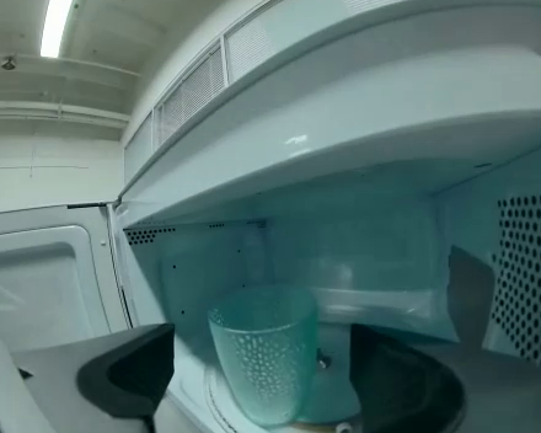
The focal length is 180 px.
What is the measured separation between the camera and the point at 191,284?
0.708 feet

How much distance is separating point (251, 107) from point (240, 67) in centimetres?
127.1

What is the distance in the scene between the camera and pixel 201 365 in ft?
0.561

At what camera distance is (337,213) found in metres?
0.303

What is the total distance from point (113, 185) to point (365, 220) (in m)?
3.052

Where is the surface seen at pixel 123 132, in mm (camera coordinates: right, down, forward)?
(-2155, -1326, 2211)

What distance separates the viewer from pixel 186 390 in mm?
130

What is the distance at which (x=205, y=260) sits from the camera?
24.6cm

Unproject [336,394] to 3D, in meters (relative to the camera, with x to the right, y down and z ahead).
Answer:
(0.061, 0.152, 0.116)

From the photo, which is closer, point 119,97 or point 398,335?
point 398,335

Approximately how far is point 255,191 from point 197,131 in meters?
0.036

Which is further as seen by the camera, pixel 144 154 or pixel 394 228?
pixel 144 154

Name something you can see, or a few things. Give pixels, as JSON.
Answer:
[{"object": "pale green dimpled glass cup", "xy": [261, 348]}]

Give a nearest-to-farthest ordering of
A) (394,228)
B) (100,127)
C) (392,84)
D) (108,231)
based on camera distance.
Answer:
(392,84) < (108,231) < (394,228) < (100,127)

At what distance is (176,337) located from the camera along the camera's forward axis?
7.08 inches

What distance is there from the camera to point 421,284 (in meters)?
0.234

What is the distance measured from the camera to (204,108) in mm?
66

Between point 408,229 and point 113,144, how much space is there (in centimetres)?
341.4
